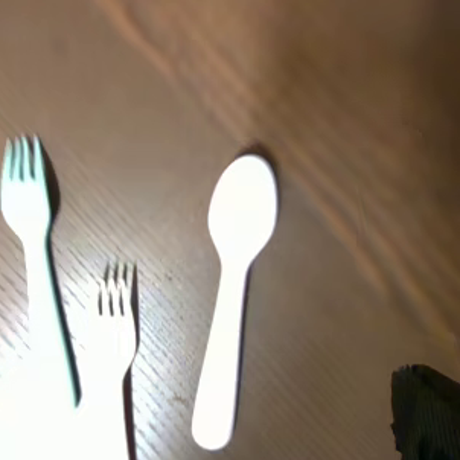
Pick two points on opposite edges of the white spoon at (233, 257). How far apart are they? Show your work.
True size ≈ 16.1 cm
Opposite edges: (197, 442), (254, 155)
Size in the image = √((254 − 197)² + (442 − 155)²) = 293 px
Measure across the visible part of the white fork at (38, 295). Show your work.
True size ≈ 15.2 cm
Opposite edges: (15, 140), (55, 403)
Size in the image = √((55 − 15)² + (403 − 140)²) = 266 px
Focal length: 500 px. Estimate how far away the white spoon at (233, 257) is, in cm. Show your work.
Depth = focal length × true size ÷ size in the image = 500 × 16.1 ÷ 293 = 27.5 cm
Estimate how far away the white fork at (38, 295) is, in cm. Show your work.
Depth = focal length × true size ÷ size in the image = 500 × 15.2 ÷ 266 = 28.6 cm
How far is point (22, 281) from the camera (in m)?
0.281
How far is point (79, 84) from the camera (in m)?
0.267
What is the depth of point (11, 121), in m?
0.273
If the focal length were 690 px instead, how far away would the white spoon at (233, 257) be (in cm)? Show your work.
Depth = focal length × true size ÷ size in the image = 690 × 16.1 ÷ 293 = 37.9 cm
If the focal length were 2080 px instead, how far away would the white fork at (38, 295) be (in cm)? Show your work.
Depth = focal length × true size ÷ size in the image = 2080 × 15.2 ÷ 266 = 118.9 cm
